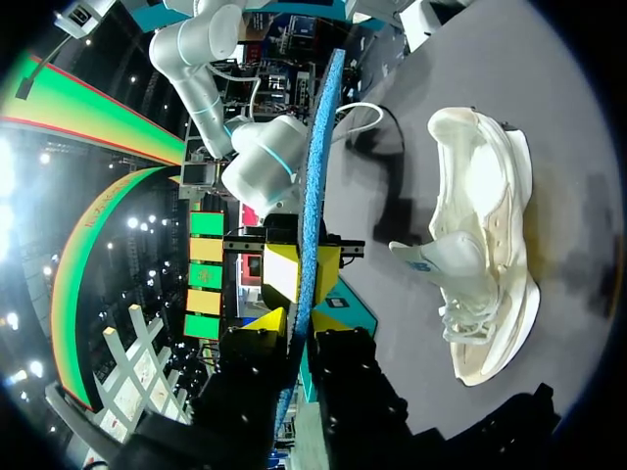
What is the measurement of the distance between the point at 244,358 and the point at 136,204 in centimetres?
617.0

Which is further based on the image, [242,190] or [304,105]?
[304,105]

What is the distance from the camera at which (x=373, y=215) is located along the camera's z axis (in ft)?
1.65

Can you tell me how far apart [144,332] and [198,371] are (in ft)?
10.02

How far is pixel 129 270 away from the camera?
413.9 cm

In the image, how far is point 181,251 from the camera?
6863 mm

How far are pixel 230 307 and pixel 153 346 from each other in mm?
3398

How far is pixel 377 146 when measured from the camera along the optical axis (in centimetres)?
47.6

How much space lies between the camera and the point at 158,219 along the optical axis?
5426mm

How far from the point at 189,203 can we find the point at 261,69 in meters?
6.14

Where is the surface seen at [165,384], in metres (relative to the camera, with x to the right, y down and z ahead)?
(-4.534, 4.836, 4.143)

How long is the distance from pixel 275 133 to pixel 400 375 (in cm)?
50.9

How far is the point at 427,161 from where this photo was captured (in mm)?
297

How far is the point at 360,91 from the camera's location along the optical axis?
2126 mm

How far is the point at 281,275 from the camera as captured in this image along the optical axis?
4.38 inches

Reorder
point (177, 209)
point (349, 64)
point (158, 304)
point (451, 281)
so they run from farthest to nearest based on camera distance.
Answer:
1. point (177, 209)
2. point (158, 304)
3. point (349, 64)
4. point (451, 281)

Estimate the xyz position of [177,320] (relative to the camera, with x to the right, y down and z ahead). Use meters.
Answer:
(-4.960, 3.351, 6.411)

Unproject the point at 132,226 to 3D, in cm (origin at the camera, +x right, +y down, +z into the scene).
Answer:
(-468.5, -20.3, 416.2)

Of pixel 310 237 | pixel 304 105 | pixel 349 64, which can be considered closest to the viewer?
pixel 310 237

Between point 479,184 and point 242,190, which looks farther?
point 242,190

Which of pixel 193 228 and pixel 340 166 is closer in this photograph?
pixel 340 166

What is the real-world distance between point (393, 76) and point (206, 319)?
8.39 meters

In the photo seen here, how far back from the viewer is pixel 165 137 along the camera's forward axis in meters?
4.40
